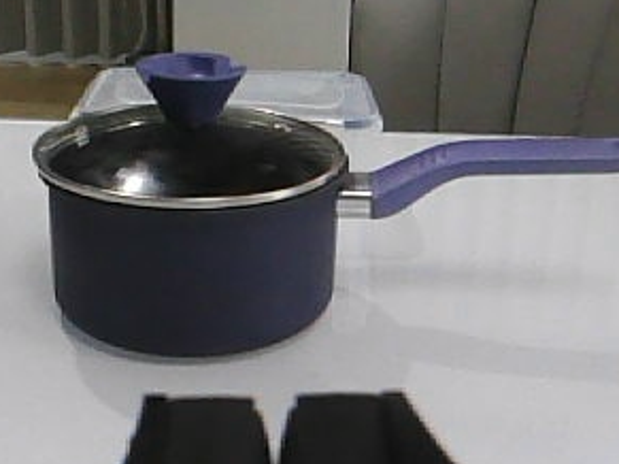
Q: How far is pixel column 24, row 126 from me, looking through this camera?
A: 912 mm.
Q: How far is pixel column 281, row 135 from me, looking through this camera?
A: 602 mm.
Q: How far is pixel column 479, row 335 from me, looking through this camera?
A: 593 mm.
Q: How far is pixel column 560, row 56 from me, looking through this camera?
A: 1647 mm.
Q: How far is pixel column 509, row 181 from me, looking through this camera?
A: 834 mm.
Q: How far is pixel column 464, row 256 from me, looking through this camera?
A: 692 mm.
